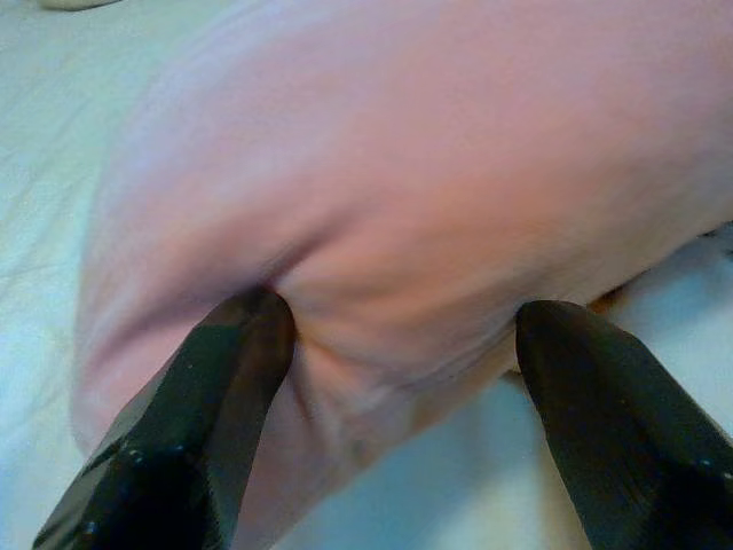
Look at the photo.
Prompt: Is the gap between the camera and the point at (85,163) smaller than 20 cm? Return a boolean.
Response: False

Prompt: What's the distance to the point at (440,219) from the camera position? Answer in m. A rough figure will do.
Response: About 0.09 m.

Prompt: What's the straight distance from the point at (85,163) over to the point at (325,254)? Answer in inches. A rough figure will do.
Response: About 16 in.

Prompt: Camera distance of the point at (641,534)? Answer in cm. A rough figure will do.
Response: About 6 cm.

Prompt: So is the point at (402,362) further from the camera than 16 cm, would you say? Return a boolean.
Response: False

